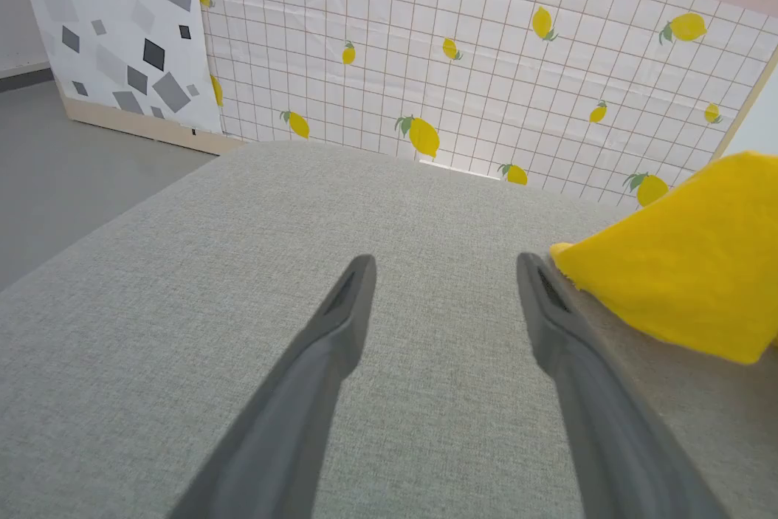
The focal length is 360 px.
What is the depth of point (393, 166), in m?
0.42
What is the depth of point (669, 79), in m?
0.75
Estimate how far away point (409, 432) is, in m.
0.18
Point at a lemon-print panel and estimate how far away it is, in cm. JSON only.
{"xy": [478, 83], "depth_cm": 82.3}
